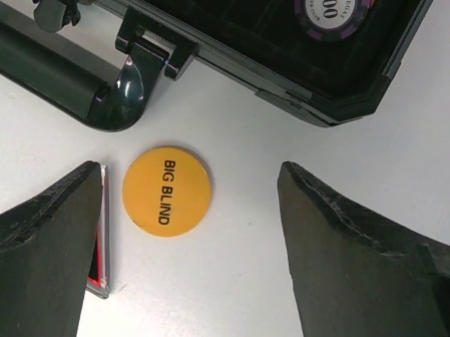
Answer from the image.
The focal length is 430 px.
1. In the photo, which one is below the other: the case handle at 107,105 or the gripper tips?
The gripper tips
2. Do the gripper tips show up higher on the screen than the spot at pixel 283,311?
Yes
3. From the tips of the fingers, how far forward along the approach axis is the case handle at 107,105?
Approximately 64 millimetres
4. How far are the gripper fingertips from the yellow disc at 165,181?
Approximately 87 millimetres
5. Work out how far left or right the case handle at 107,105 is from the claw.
43 millimetres left
